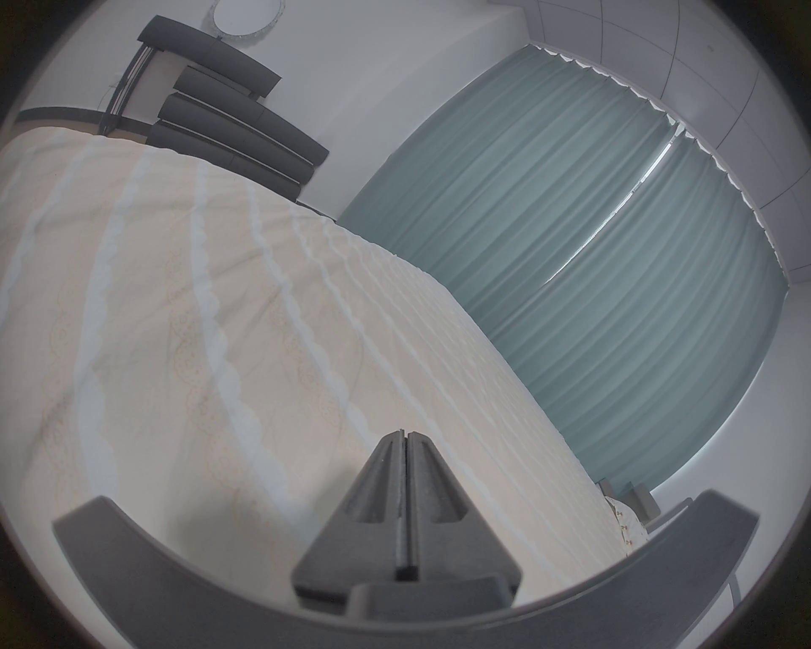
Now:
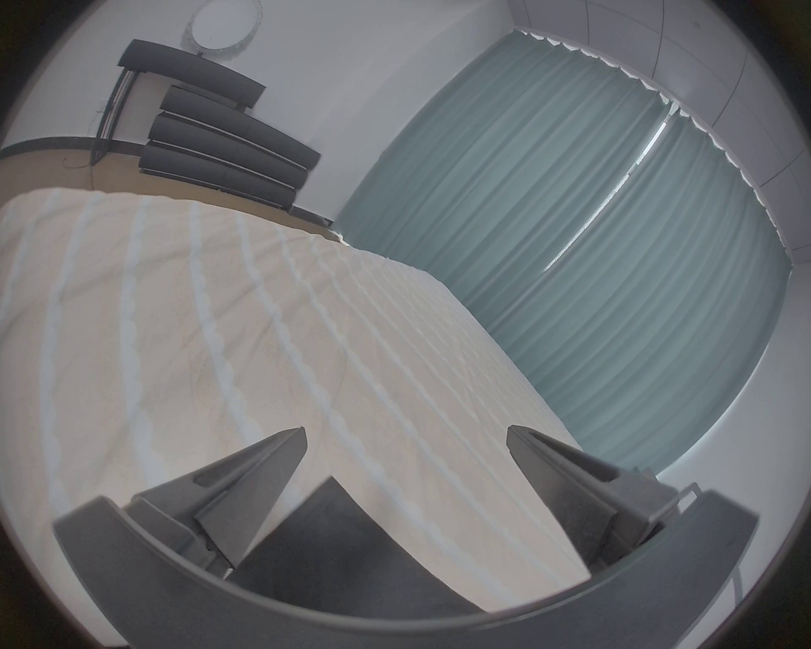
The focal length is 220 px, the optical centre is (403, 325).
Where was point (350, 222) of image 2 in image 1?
[354, 222]
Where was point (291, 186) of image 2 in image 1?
[296, 181]
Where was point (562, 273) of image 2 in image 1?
[565, 285]
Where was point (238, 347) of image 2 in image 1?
[236, 313]
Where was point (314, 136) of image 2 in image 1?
[324, 132]
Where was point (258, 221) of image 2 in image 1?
[269, 193]
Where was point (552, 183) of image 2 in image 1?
[558, 196]
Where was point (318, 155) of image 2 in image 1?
[326, 151]
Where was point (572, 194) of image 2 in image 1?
[577, 207]
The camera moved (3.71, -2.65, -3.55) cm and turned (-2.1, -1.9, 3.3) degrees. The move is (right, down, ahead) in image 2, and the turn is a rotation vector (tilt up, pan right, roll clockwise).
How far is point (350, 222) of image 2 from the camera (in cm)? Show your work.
In image 1: (354, 222)
Lens distortion: small
Corrected for the turn = (354, 222) rotated by (2.1, 1.9, -3.3) degrees = (355, 216)
Disparity in y = 216 − 222 = -6 px, too small to triangulate
Depth ≈ 186.0 cm
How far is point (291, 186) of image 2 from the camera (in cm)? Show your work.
In image 1: (296, 181)
Lens distortion: too large to triangulate
Depth ≈ 143.2 cm
